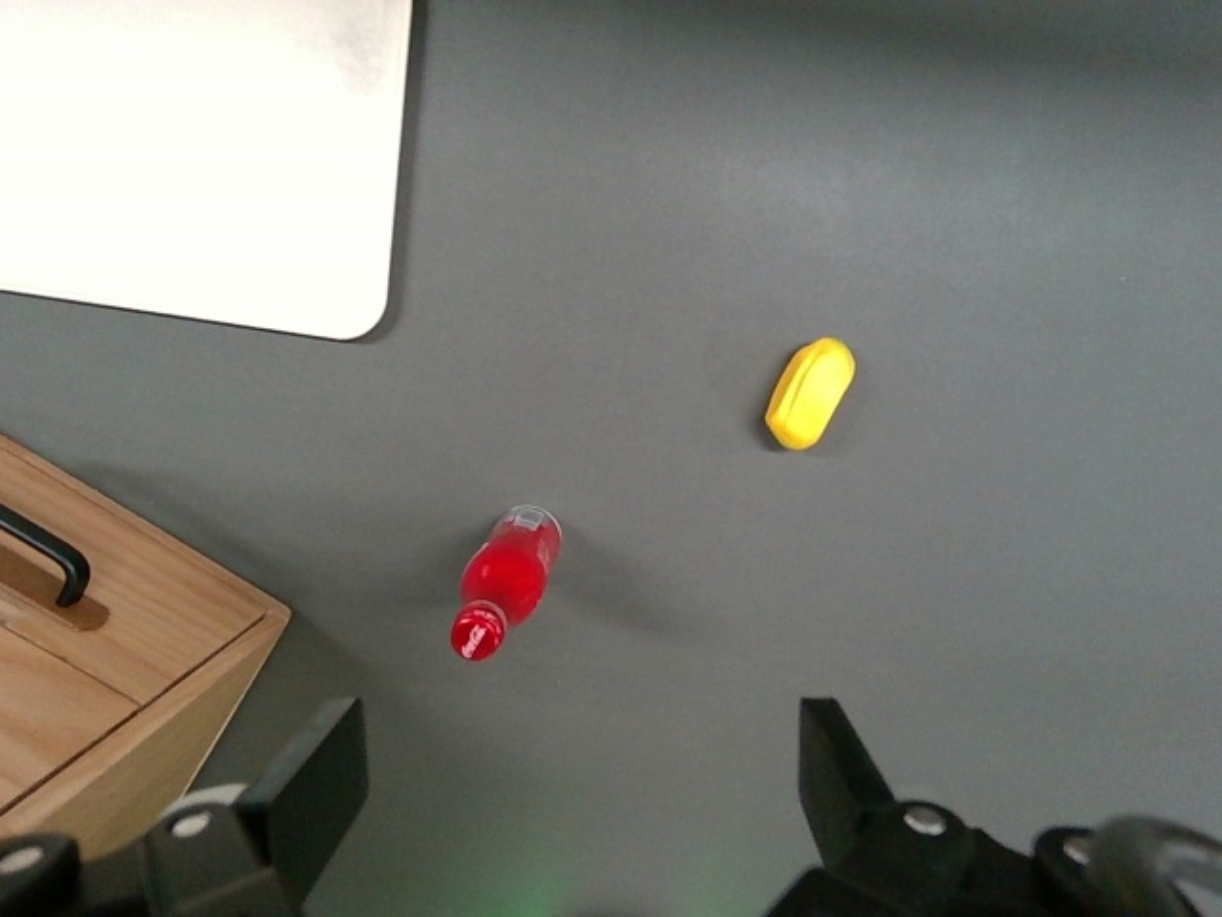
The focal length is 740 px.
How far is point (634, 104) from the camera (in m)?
0.514
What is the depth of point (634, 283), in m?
0.537
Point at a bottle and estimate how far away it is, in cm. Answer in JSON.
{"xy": [506, 574], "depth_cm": 45.3}
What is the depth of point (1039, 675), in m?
0.595
